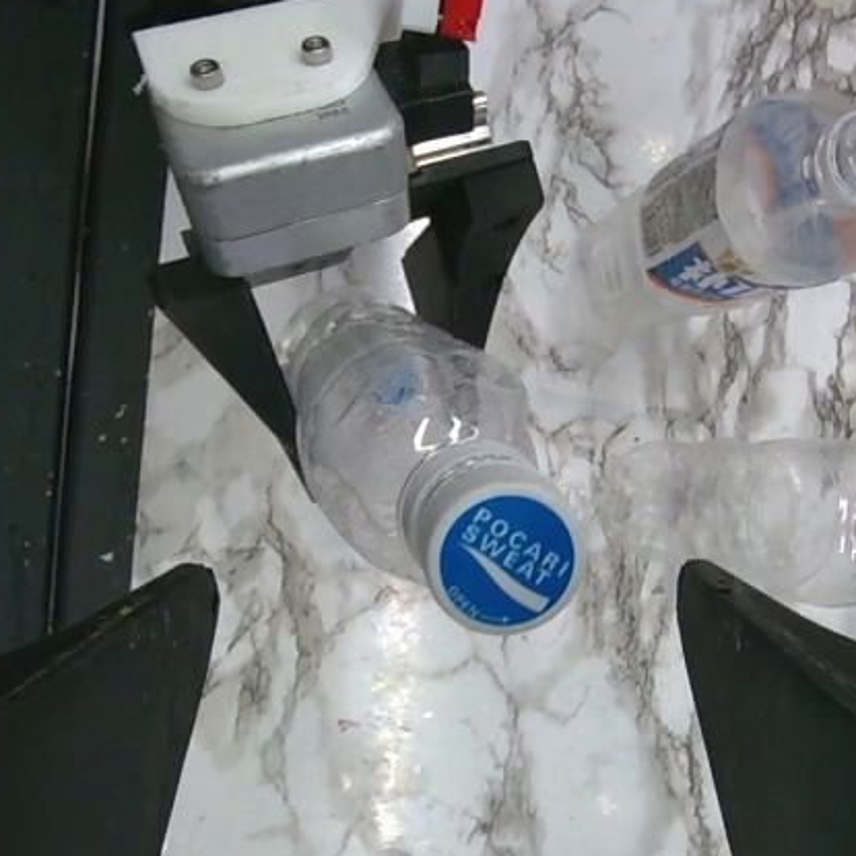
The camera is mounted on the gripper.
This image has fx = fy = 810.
With +z pointing forward from the camera, does the cap at <491, 531> have the lesser z coordinate compared with the labelled bottle at <780, 203>?
(A) no
(B) yes
=> (B) yes
In a mirrored copy of this image, which would be further right, the labelled bottle at <780, 203> or the cap at <491, 531>?
(A) the labelled bottle
(B) the cap
=> (B) the cap
Someone behind the camera is looking at the labelled bottle at <780, 203>. Which way should they turn their head to see the cap at <491, 531>, right or left?
(A) left
(B) right
=> (A) left
Which direction should the cap at <491, 531> be pushed, away from the camera or toward the camera, so it ends up the same distance from the lens as the labelled bottle at <780, 203>?
(A) away from the camera
(B) toward the camera
=> (A) away from the camera
